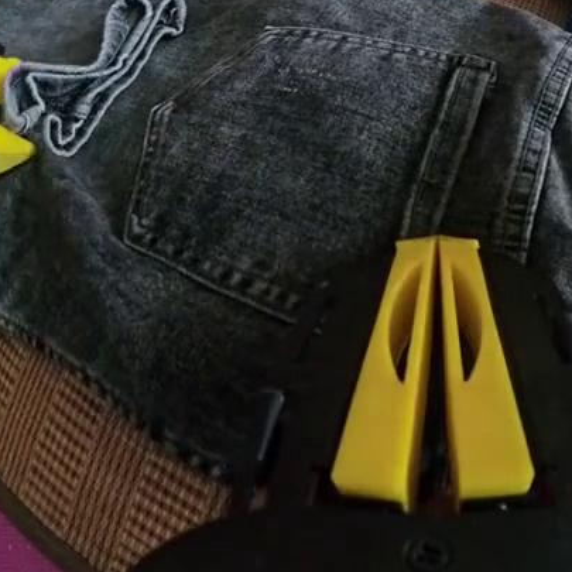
**Question:** Which of pixel <158, 55> and pixel <526, 57> is the camera farther from?
**Answer:** Pixel <158, 55>

**Question:** Calculate the distance from pixel <235, 158> to pixel <158, 55>. [inches]
**Answer:** About 6.9 inches

**Question:** pixel <411, 222> further than 8 inches from cam
**Answer:** Yes

